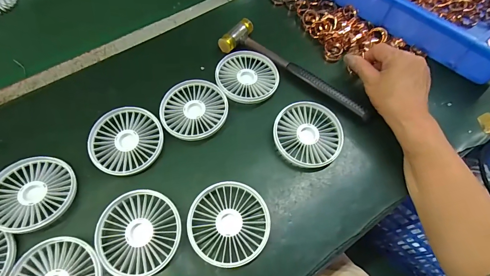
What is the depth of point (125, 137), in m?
0.34
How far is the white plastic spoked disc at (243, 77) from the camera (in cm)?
40.6
